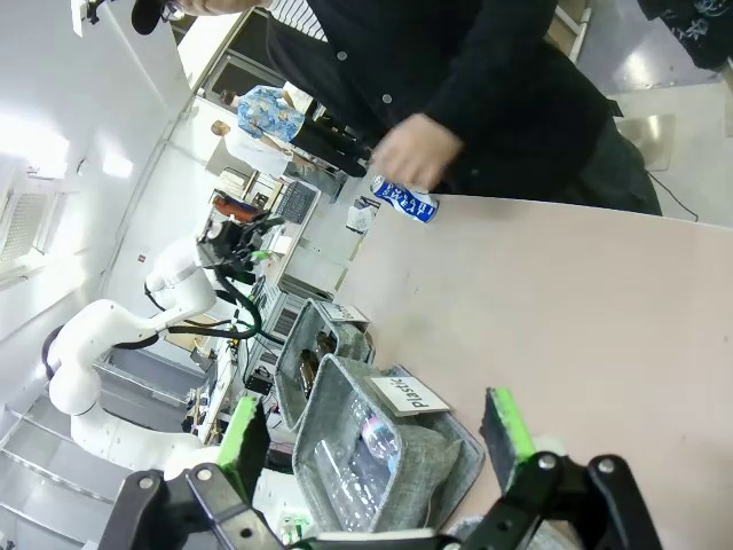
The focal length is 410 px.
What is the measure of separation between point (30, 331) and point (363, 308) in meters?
3.80

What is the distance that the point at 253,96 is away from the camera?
150.91 inches

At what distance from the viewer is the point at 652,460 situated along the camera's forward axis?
0.26 metres

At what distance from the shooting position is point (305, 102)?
168.59 inches

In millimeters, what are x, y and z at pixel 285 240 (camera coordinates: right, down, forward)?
(-469, -252, 2351)

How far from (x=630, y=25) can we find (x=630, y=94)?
53.8cm

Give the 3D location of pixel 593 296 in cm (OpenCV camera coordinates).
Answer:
(23.9, 1.3, 39.1)

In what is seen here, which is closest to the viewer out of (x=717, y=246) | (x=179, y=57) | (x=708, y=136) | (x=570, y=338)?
(x=717, y=246)

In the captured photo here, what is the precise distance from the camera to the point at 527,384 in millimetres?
426

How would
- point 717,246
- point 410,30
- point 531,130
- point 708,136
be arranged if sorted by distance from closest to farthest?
point 717,246
point 410,30
point 531,130
point 708,136

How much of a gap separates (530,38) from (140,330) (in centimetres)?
96.1

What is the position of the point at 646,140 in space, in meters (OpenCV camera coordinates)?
(1.117, -0.573, 1.318)

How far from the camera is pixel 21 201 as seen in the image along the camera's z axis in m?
2.14

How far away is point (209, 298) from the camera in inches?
37.61

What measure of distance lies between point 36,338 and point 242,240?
3764mm

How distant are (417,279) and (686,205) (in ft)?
3.54

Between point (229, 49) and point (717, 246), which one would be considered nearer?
point (717, 246)

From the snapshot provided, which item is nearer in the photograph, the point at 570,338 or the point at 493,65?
the point at 570,338

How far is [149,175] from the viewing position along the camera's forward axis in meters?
5.05

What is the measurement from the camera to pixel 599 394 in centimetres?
33.8

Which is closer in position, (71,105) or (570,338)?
(570,338)

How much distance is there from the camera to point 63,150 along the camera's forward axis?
96.55 inches

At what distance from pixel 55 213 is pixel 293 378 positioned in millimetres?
3120
